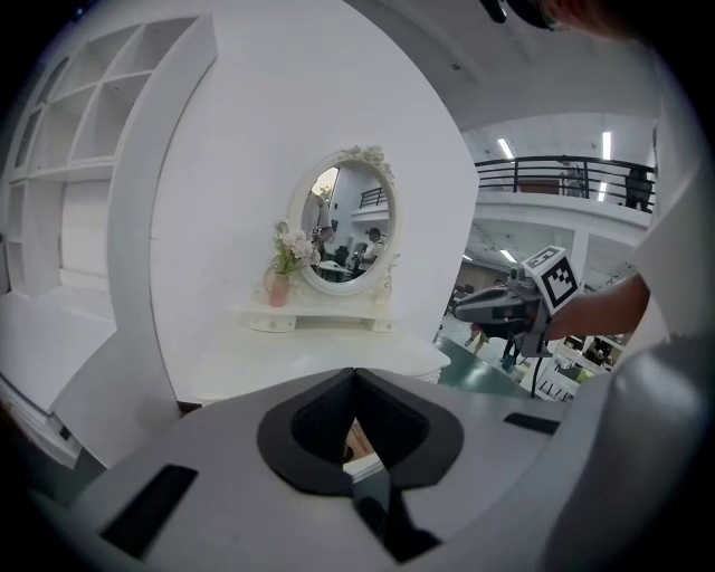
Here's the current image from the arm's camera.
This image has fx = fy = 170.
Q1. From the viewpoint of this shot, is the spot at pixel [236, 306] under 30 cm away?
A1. No

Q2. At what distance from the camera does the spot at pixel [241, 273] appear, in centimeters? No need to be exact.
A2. 60 cm

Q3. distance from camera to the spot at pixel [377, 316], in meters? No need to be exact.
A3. 0.80 m

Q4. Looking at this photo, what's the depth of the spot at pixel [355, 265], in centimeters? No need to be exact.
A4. 84 cm

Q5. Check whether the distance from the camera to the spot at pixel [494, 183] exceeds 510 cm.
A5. No

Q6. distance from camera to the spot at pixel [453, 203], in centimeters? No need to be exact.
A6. 101 cm

